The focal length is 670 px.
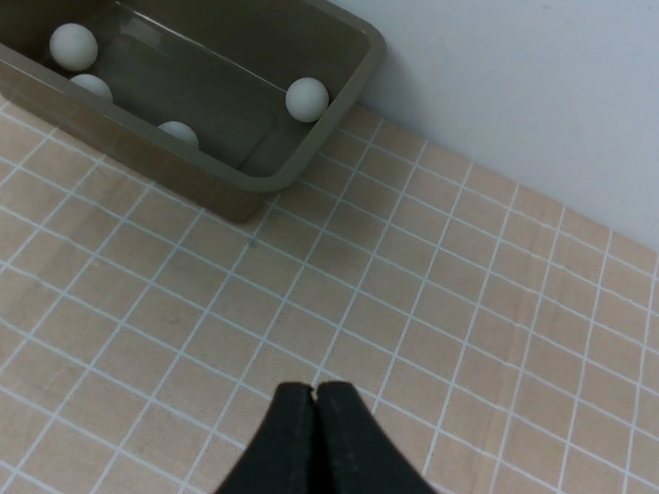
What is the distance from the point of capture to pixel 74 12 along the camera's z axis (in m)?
0.607

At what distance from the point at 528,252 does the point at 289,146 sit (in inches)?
9.18

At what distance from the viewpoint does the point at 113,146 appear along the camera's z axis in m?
0.523

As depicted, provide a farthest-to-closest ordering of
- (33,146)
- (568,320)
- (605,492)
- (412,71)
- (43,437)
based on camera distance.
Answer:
(412,71) > (568,320) > (33,146) > (605,492) > (43,437)

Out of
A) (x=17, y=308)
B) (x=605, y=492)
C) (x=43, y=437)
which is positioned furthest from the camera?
(x=605, y=492)

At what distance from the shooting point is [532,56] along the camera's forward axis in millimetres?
559

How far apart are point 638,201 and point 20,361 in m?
0.530

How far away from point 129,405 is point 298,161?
8.08 inches

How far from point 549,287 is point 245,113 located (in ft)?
1.021

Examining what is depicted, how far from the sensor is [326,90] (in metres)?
0.621

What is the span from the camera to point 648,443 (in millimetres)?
527

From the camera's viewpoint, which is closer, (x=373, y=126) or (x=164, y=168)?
(x=164, y=168)

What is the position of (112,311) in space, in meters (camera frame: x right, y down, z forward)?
(-0.157, 0.047, 0.476)

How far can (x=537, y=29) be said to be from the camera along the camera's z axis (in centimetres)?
54.2

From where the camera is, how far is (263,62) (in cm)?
63.4

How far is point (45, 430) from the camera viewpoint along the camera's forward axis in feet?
1.378

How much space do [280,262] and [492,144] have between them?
243mm

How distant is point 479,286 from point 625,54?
21.0cm

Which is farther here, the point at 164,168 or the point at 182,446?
the point at 164,168

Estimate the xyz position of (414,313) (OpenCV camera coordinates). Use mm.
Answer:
(68, 53, 540)

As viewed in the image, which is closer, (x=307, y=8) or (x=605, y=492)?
(x=605, y=492)

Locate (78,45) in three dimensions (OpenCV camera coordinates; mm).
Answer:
(-214, -172, 563)

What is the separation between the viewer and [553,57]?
55.3 cm
